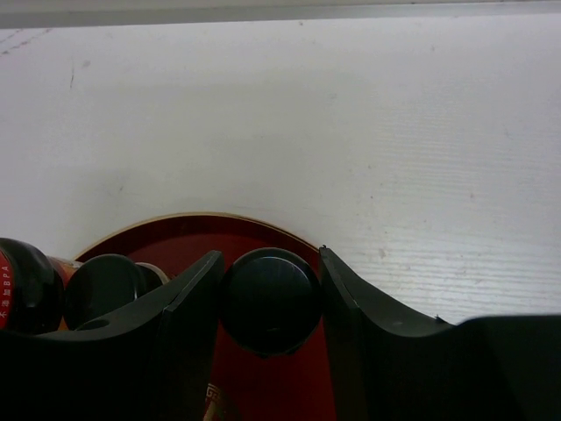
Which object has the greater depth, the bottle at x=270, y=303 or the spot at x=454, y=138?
the spot at x=454, y=138
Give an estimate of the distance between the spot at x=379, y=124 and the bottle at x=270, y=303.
~19.6 cm
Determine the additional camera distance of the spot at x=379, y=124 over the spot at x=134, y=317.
~19.8 cm
